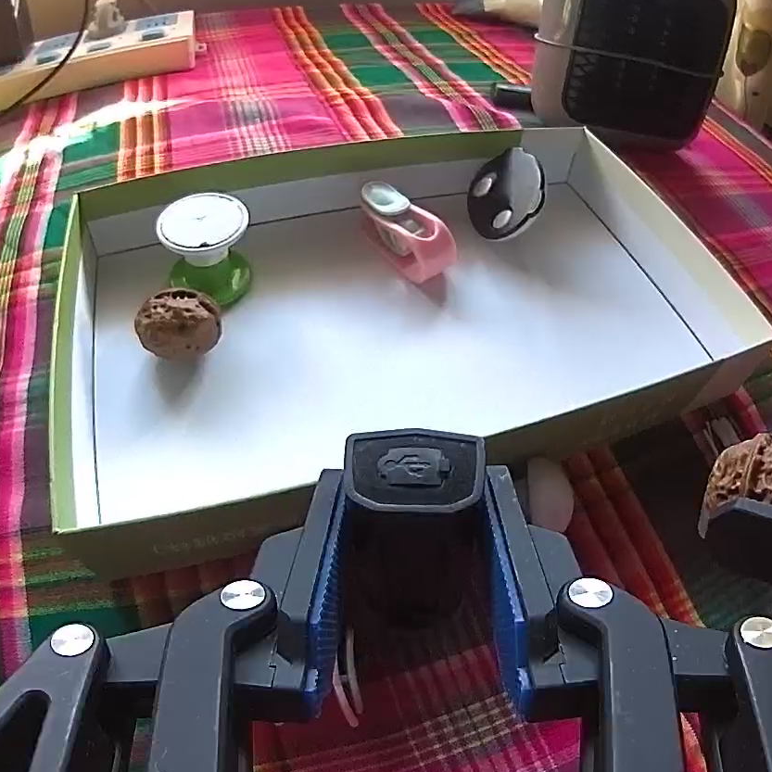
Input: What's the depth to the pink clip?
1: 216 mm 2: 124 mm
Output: 1: 216 mm
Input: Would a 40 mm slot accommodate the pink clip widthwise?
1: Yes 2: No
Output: 1: Yes
